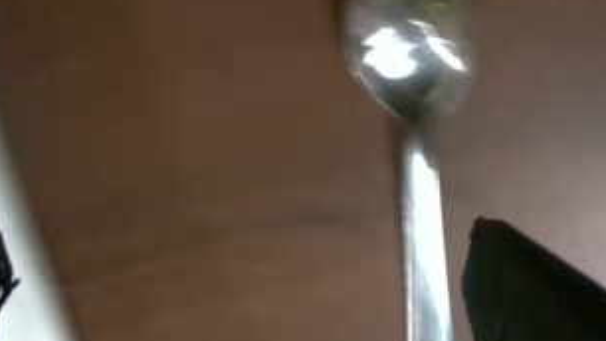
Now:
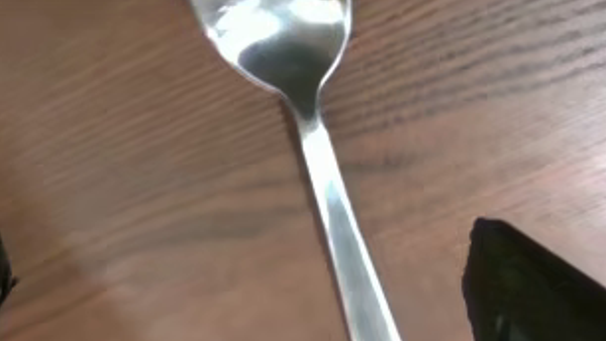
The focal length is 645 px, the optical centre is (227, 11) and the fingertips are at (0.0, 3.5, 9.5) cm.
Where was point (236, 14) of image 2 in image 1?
[379, 46]
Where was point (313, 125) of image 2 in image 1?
[420, 145]
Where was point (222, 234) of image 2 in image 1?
[323, 224]
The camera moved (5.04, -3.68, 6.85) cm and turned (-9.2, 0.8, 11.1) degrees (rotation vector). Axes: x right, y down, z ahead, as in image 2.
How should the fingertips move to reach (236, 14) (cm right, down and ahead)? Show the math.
Match in image 1: (379, 46)
Lens distortion: small
With the camera's turn undone = (379, 46) rotated by (9.2, -0.8, -11.1) degrees = (365, -86)
Parallax in x = 365 - 236 = 129 px
Pixels from centre = 365 - 227 = 138 px
Depth = (focal length * move right - pixels from centre * move ahead) / parallax = (645 * 5.04 - 138 * 6.85) / 129 = (3250.8 - 945.3) / 129 = 2305.5 / 129 = 17.9 cm
Right of the camera = (x - centre x) * depth / focal length = (236 - 227) * 17.9 / 645 = 0.2 cm
Down from the camera = (y - centre y) * depth / focal length = (14 - 11) * 17.9 / 645 = 0.1 cm
From the fingertips = (right, down, depth) - fingertips = (0.2, 0.1, 17.9) - (0.0, 3.5, 9.5) = (0.2, -3.4, 8.4) cm
Would closing now pinch that exact spot? no
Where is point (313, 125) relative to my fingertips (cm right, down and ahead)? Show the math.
Match in image 1: (420, 145)
Lens distortion: small
With the camera's turn undone = (420, 145) rotated by (9.2, -0.8, -11.1) degrees = (419, 2)
Parallax in y = 2 - 125 = -123 px
Pixels from centre = 2 - 11 = -9 px
Depth = (focal length * move down - pixels from centre * move ahead) / parallax = (645 * (-3.68) - (-9) * 6.85) / (-123) = (-2373.6 - (-61.65)) / (-123) = -2311.95 / (-123) = 18.8 cm
Right of the camera = (x - centre x) * depth / focal length = (313 - 227) * 18.8 / 645 = 2.5 cm
Down from the camera = (y - centre y) * depth / focal length = (125 - 11) * 18.8 / 645 = 3.3 cm
From the fingertips = (right, down, depth) - fingertips = (2.5, 3.3, 18.8) - (0.0, 3.5, 9.5) = (2.5, -0.2, 9.3) cm
Would closing now pinch that exact spot? no
